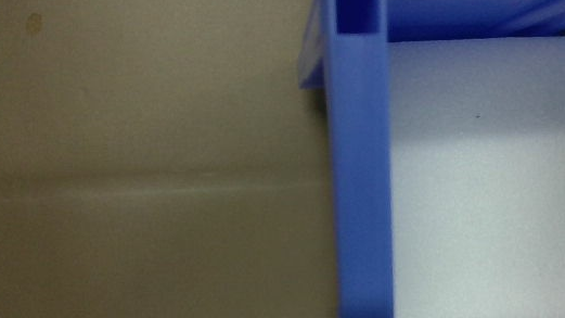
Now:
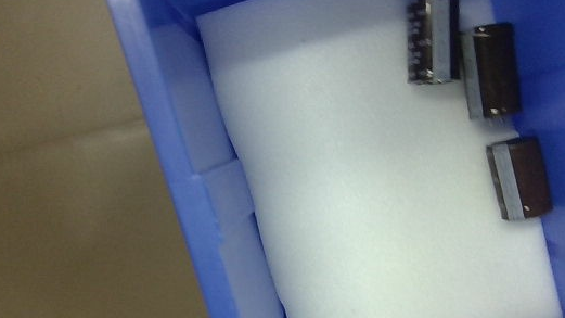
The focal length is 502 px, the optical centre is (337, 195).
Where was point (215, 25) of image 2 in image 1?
hidden
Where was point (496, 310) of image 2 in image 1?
out of view
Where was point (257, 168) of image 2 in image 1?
hidden
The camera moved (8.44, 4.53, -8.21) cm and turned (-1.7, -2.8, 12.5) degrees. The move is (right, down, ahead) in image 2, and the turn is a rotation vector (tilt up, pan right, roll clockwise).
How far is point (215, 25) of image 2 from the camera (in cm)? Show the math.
Match in image 1: hidden, so can't triangulate
Depth ≈ 30.1 cm
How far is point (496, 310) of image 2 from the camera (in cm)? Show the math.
Match in image 1: out of view, so can't triangulate
Depth ≈ 33.6 cm
